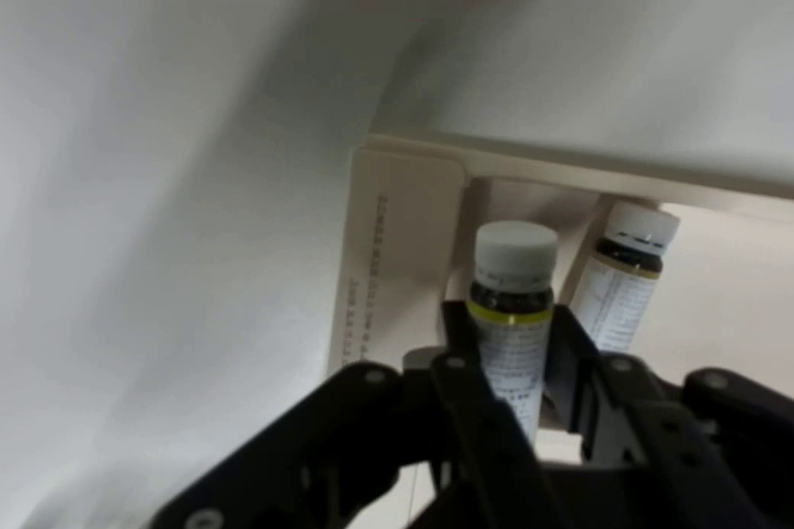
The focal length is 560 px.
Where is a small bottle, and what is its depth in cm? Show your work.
Position in the image: (515, 355)
Endpoints: (476, 326), (549, 335)
Size in the image = sqrt((549 - 476)**2 + (335 - 326)**2) = 74 px
Real size ~ 2.0 cm
Depth = focal length * real size / size in the image = 560 * 2.0 / 74 = 15.1 cm
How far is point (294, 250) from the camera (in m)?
0.20
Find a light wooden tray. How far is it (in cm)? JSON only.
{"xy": [782, 306], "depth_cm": 21.8}
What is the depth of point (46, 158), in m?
0.19
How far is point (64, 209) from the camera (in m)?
0.19
